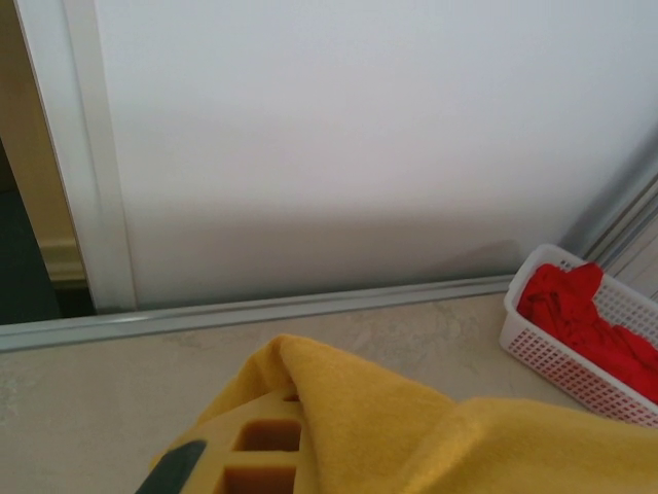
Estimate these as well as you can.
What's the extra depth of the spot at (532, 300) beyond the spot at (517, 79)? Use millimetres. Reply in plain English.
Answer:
The front-to-back separation from the spot at (517, 79) back to the spot at (532, 300) is 151 mm.
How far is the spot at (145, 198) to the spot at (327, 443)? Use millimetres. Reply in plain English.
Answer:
The direct distance between the spot at (145, 198) and the spot at (327, 443) works out to 545 mm.
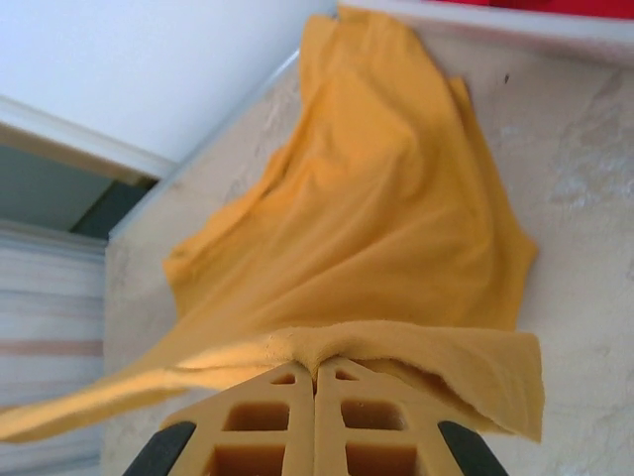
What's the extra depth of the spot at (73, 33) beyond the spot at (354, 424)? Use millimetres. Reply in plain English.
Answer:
The front-to-back separation from the spot at (354, 424) back to the spot at (73, 33) is 520 mm.
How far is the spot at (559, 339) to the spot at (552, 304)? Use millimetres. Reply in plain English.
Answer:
The direct distance between the spot at (559, 339) and the spot at (552, 304) works out to 27 mm.
